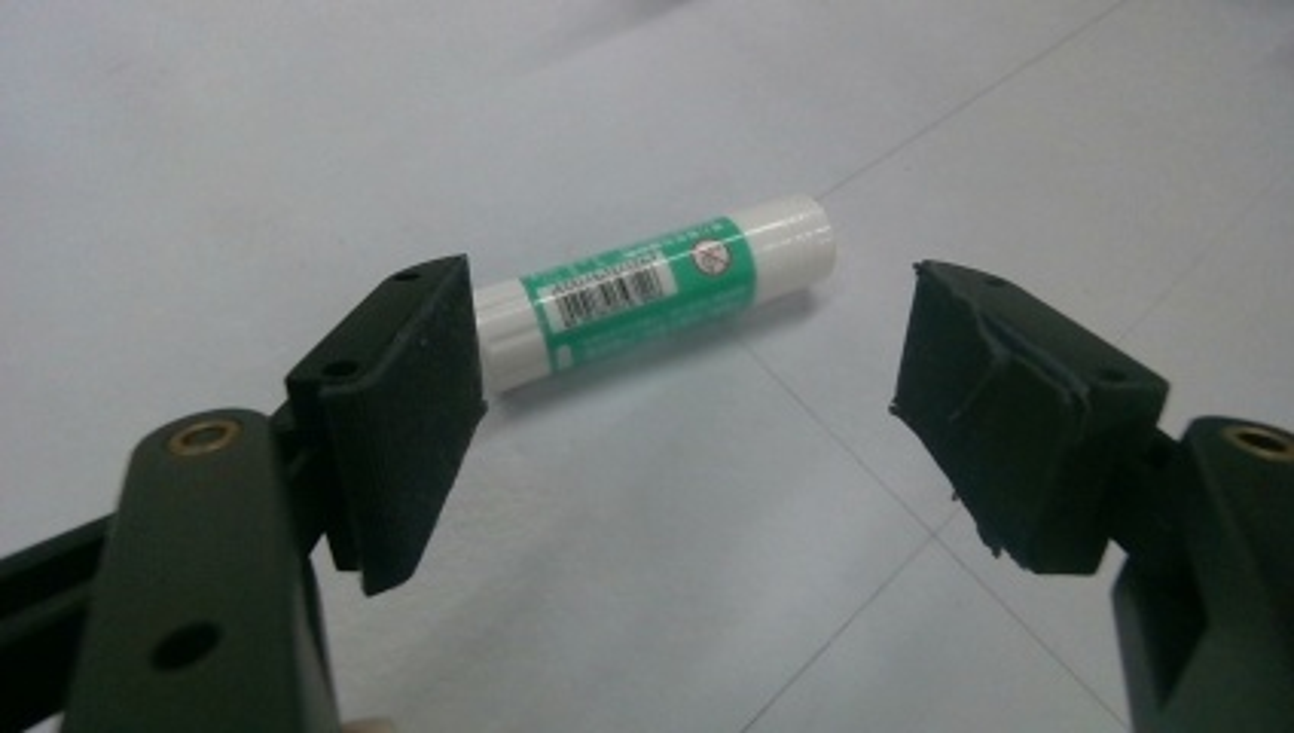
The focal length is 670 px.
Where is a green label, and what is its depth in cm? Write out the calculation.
Location: (666, 282)
Opposite edges: (540, 325), (749, 255)
Size in the image = sqrt((749 - 540)^2 + (325 - 255)^2) = 220 px
Physical size: about 5.5 cm
Distance from the camera = focal length * physical size / size in the image = 670 * 5.5 / 220 = 16.8 cm
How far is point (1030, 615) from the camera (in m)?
0.151
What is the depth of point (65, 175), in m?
0.191
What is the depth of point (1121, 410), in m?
0.074
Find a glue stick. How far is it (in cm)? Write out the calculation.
Location: (563, 316)
Opposite edges: (638, 246), (666, 330)
Size in the image = sqrt((666 - 638)^2 + (330 - 246)^2) = 89 px
Physical size: about 2.2 cm
Distance from the camera = focal length * physical size / size in the image = 670 * 2.2 / 89 = 16.6 cm
